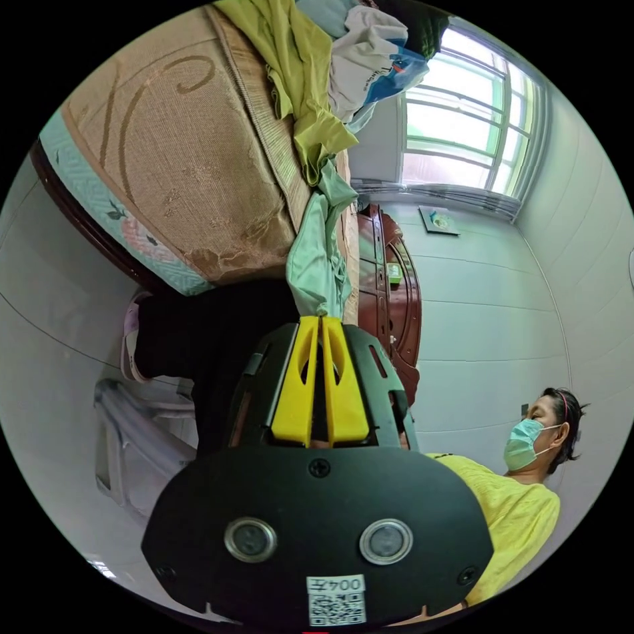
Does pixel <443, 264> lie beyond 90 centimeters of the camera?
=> Yes
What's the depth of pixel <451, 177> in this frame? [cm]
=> 231.4 centimeters, roughly.
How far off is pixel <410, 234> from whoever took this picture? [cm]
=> Approximately 250.6 centimeters.
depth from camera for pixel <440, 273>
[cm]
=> The camera is 215.1 centimeters from pixel <440, 273>.
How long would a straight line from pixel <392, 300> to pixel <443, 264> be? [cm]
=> Somewhere around 112.2 centimeters.
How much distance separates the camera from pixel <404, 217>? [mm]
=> Approximately 2677 millimeters.
